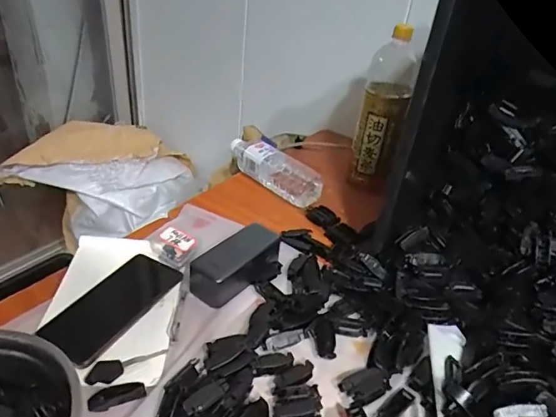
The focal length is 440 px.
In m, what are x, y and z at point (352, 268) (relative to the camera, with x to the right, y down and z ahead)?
(0.101, 0.082, 0.599)

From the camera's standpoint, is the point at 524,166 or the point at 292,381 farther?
the point at 524,166

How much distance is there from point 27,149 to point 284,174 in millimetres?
721

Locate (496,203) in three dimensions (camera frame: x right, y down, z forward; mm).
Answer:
(303, -7, 615)

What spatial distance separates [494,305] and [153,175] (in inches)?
35.90

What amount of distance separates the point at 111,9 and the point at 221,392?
0.897 m

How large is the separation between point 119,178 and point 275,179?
557 millimetres

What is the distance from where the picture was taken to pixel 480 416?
43.3cm

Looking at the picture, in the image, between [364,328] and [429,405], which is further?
[364,328]

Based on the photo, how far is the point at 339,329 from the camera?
529 mm

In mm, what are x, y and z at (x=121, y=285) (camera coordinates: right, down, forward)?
(-194, 95, 549)

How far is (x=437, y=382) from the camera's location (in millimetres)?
460

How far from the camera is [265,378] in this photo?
477mm

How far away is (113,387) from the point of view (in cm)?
44.4

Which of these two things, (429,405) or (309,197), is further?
(309,197)

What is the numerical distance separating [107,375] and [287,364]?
188mm

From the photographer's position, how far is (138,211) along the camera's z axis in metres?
1.175

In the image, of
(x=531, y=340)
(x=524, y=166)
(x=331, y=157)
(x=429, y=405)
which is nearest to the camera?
(x=429, y=405)

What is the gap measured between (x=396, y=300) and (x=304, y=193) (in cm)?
25.0

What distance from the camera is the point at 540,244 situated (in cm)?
56.4

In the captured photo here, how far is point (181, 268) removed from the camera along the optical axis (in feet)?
1.948

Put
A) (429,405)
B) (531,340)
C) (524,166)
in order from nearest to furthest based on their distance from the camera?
(429,405)
(531,340)
(524,166)

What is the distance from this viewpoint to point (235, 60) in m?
1.361
